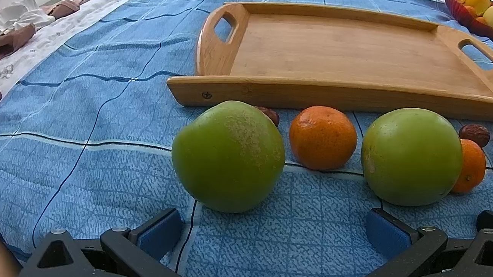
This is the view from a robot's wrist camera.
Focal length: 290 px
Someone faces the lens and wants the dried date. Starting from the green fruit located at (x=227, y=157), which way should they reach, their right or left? left
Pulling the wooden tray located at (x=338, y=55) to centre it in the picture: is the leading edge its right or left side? left
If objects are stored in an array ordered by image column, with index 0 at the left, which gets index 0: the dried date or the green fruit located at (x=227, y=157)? the green fruit
